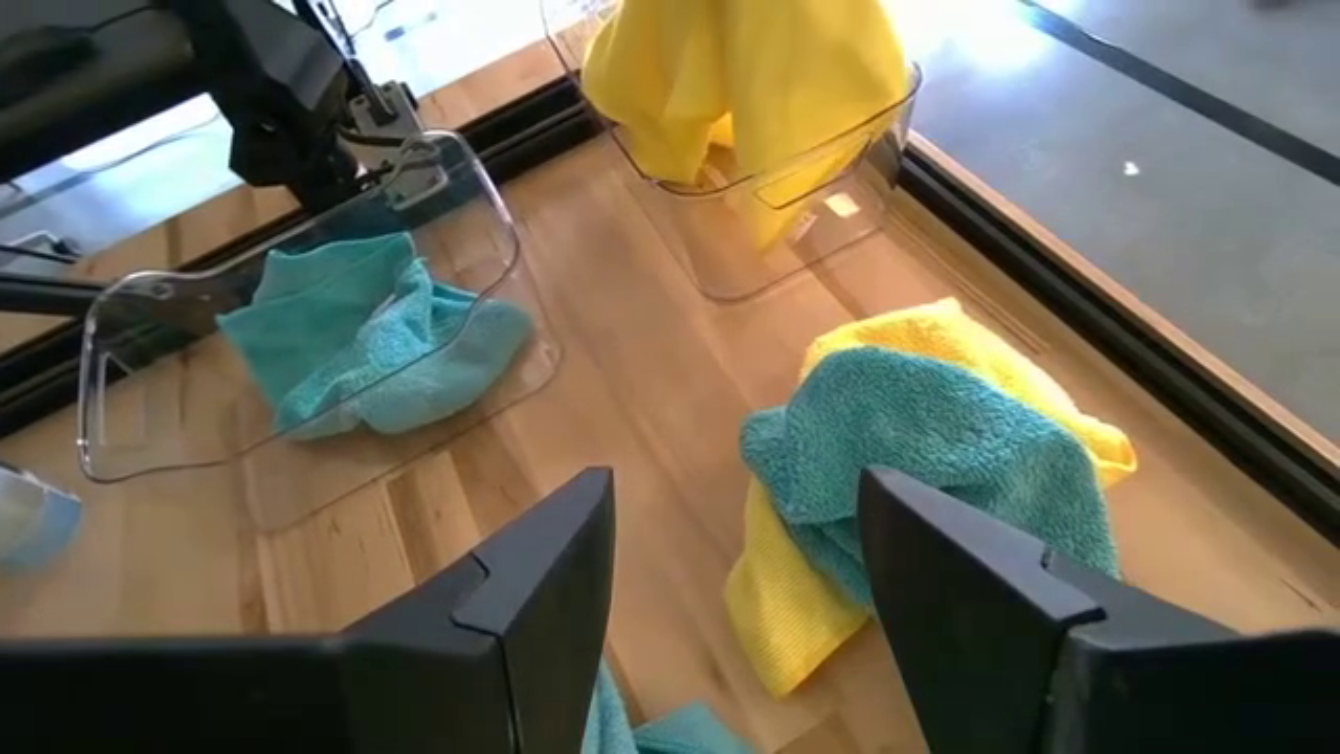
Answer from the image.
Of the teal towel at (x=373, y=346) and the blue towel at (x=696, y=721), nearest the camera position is the blue towel.
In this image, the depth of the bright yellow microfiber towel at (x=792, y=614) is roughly 0.322 meters.
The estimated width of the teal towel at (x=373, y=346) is 0.194 meters.
